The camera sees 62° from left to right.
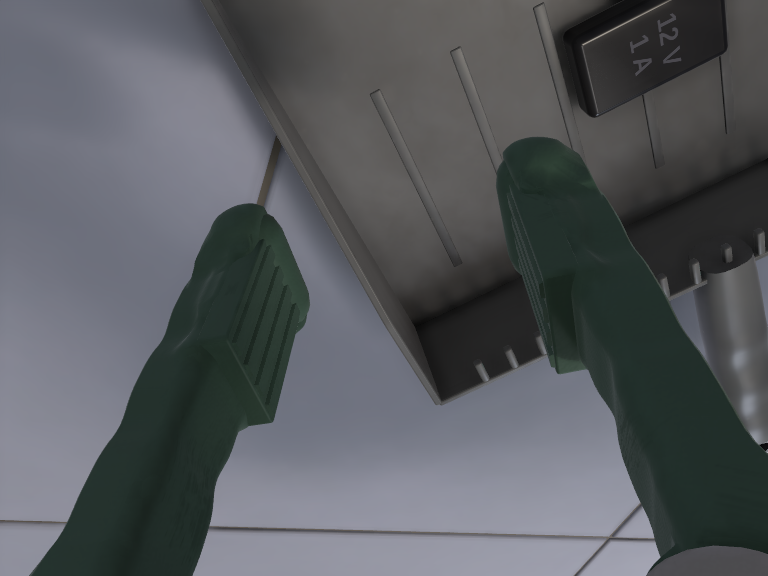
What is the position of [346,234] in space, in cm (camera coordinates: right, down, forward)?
(-1.3, -1.8, 21.6)

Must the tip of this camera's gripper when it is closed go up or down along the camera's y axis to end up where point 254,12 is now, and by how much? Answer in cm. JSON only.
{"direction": "up", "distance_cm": 7.2}

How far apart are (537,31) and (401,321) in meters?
0.11

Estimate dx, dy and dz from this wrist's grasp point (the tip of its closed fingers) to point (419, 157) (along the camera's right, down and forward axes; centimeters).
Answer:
(1.0, -3.7, 10.0)

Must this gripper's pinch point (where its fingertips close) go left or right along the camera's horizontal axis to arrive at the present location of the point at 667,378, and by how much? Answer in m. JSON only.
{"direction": "right", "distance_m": 0.031}

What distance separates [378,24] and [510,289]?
0.13 metres

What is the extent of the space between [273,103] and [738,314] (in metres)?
0.19

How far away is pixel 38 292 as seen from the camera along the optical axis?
0.794 ft

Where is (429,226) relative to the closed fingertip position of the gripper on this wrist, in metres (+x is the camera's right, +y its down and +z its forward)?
(0.015, -0.014, 0.120)

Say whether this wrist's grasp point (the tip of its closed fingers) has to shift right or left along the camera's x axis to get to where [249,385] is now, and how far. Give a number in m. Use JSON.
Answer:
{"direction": "left", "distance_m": 0.026}

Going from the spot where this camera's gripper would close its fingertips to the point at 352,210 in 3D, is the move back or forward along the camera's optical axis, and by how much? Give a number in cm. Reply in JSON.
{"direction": "forward", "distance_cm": 10.8}

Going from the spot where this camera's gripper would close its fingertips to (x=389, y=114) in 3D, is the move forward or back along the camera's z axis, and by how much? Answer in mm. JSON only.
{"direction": "forward", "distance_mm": 86}

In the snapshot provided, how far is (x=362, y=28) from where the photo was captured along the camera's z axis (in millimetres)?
202

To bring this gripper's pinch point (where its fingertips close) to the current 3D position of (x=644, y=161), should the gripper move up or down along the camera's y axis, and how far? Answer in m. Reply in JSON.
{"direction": "up", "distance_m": 0.040}

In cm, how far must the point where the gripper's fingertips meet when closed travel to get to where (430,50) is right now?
10.2

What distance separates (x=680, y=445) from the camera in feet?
0.23

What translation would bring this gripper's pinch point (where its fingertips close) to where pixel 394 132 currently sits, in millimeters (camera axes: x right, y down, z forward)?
(1, -44, 91)

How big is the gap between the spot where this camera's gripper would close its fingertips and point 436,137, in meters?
0.11

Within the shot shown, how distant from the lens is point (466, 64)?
216mm

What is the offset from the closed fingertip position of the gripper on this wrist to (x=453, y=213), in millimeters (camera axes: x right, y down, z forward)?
(25, -19, 118)
